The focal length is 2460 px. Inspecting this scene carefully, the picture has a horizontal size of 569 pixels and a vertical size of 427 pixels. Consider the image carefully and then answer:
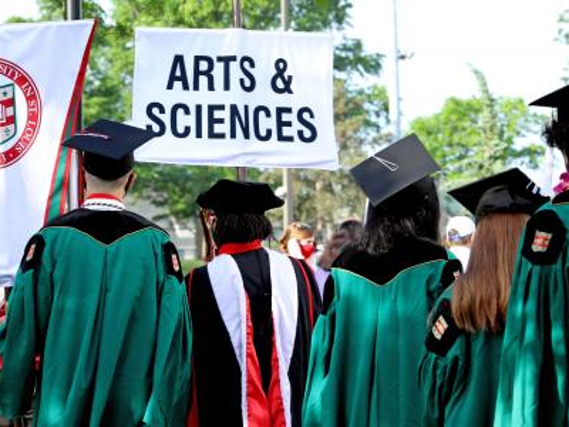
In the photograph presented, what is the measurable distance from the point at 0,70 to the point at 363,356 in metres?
4.02

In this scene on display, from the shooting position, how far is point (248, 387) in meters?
11.5

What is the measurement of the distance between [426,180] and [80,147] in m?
1.49

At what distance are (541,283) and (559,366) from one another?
0.83 feet

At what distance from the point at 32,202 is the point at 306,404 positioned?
3.45 m

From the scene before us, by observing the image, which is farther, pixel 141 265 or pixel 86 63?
pixel 86 63

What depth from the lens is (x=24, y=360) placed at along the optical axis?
32.9ft

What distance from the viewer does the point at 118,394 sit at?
1005 cm

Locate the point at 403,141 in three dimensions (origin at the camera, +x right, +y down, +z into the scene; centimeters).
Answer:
(49, -30, 1019)

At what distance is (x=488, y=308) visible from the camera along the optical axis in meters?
8.06

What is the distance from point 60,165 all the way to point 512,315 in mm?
5858

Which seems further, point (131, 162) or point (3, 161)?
point (3, 161)

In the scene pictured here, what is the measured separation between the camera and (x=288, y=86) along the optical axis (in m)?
15.8

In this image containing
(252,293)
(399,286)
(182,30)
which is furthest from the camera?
(182,30)

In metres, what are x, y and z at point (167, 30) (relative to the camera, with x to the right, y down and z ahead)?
(-0.74, -1.15, 15.54)

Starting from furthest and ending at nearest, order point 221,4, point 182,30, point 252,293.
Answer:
point 221,4
point 182,30
point 252,293

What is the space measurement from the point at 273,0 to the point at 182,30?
202 ft

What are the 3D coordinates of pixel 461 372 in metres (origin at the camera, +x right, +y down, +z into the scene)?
(0.60, 0.54, 8.34)

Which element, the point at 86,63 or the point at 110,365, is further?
the point at 86,63

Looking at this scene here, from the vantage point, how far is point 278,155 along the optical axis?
15559 millimetres

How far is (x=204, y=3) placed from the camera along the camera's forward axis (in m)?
32.0

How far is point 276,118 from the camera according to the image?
51.4ft

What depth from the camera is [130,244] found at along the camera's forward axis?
10240mm
